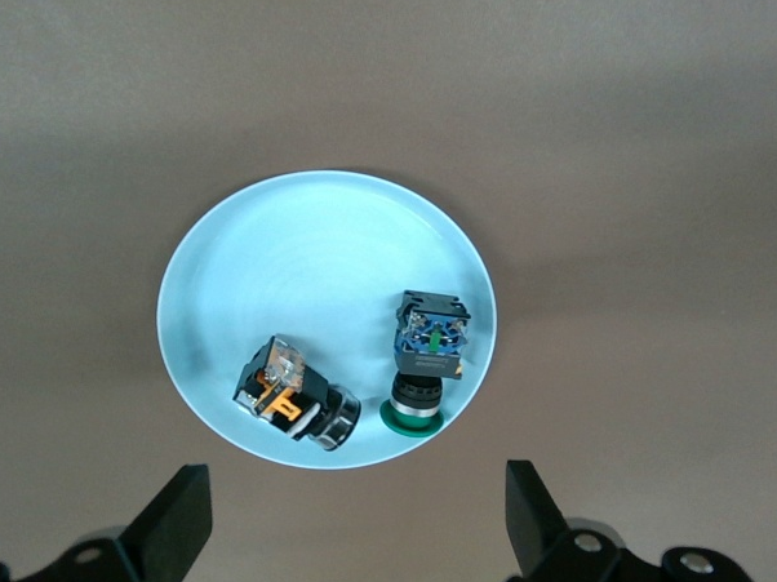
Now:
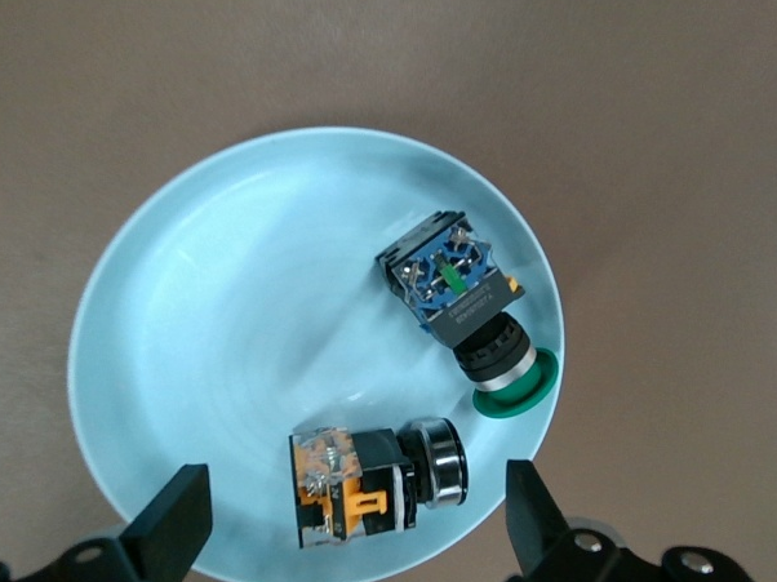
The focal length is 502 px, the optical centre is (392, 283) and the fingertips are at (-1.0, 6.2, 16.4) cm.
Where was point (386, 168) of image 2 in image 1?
[453, 254]
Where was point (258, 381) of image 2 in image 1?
[285, 294]
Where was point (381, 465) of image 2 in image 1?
[311, 396]
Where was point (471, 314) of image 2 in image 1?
[426, 366]
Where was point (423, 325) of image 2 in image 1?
[396, 348]
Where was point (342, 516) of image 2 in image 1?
[268, 403]
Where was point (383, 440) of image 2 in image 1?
[320, 383]
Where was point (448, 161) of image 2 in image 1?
[486, 282]
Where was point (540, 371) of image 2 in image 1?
[429, 422]
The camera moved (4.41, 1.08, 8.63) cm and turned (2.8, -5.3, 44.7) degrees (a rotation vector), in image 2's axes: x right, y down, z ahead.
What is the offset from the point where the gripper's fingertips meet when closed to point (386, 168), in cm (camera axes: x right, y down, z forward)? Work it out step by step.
In image 1: (453, 254)
Lens distortion: small
Corrected for the turn = (453, 254) rotated by (-2.8, 5.3, -44.7) degrees = (466, 224)
Disparity in x = 466 - 386 = 80 px
Pixels from centre = 466 - 392 = 74 px
Depth = (focal length * move right - pixels from centre * move ahead) / disparity = (502 * 4.41 - 74 * 8.63) / 80 = (2213.82 - 638.62) / 80 = 1575.2 / 80 = 19.7 cm
Right of the camera = (x - centre x) * depth / focal length = (386 - 392) * 19.7 / 502 = -0.2 cm
Down from the camera = (y - centre y) * depth / focal length = (168 - 283) * 19.7 / 502 = -4.5 cm
Offset = (right, down, depth) - fingertips = (-0.2, -4.5, 19.7) - (-1.0, 6.2, 16.4) = (0.8, -10.7, 3.3) cm
Between the fingers? no
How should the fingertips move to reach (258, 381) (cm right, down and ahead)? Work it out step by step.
In image 1: (285, 294)
Lens distortion: small
Corrected for the turn = (285, 294) rotated by (-2.8, 5.3, -44.7) degrees = (375, 370)
Disparity in x = 375 - 258 = 117 px
Pixels from centre = 375 - 392 = -17 px
Depth = (focal length * move right - pixels from centre * move ahead) / disparity = (502 * 4.41 - (-17) * 8.63) / 117 = (2213.82 - (-146.71)) / 117 = 2360.53 / 117 = 20.2 cm
Right of the camera = (x - centre x) * depth / focal length = (258 - 392) * 20.2 / 502 = -5.4 cm
Down from the camera = (y - centre y) * depth / focal length = (381 - 283) * 20.2 / 502 = 3.9 cm
Offset = (right, down, depth) - fingertips = (-5.4, 3.9, 20.2) - (-1.0, 6.2, 16.4) = (-4.4, -2.3, 3.8) cm
Between the fingers? no
